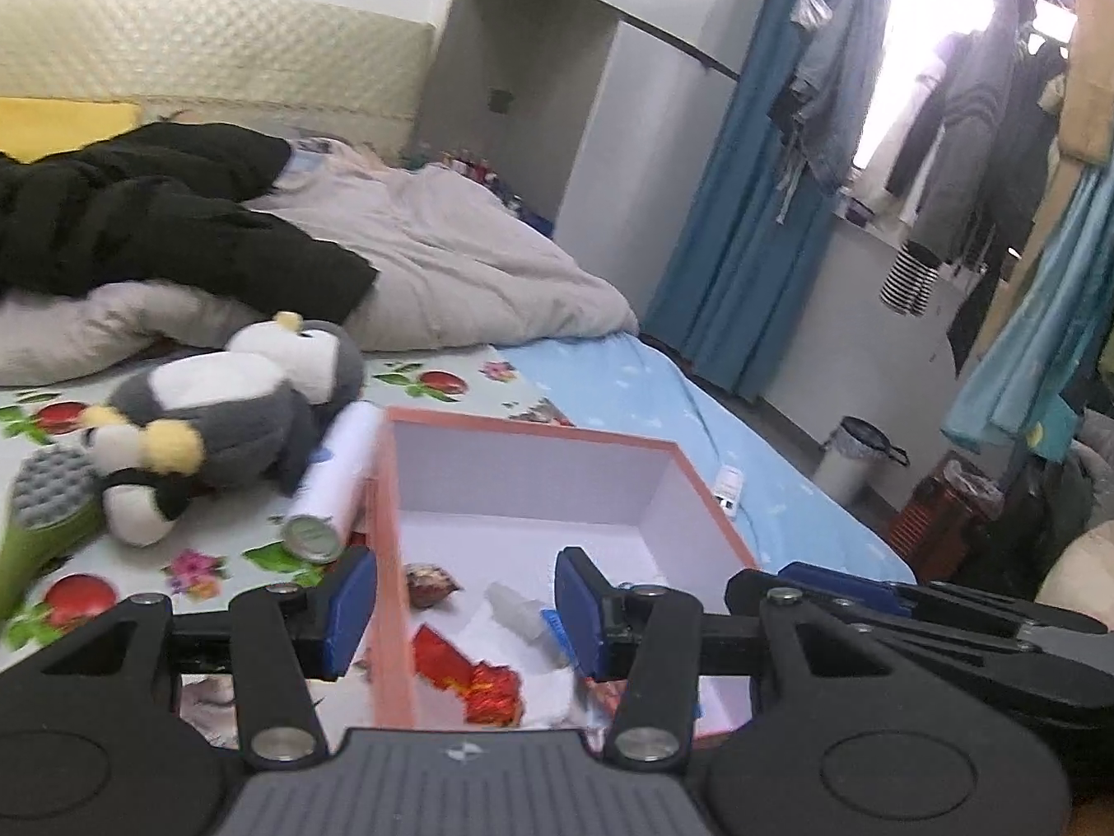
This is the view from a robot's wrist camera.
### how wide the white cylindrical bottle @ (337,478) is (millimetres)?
~54 millimetres.

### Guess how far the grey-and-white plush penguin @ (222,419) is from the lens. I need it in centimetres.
~49.7 centimetres.

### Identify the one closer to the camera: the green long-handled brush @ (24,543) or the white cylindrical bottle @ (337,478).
The green long-handled brush.

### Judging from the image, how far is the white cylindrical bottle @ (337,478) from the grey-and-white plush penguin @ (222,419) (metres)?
~0.118 metres.

